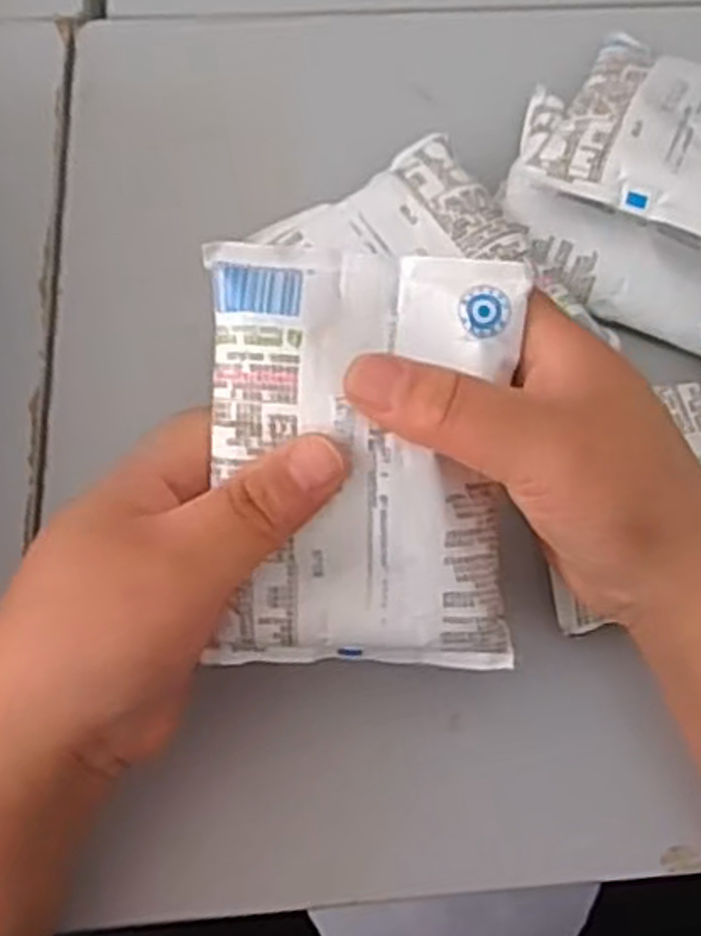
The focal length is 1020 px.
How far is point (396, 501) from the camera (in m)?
0.302
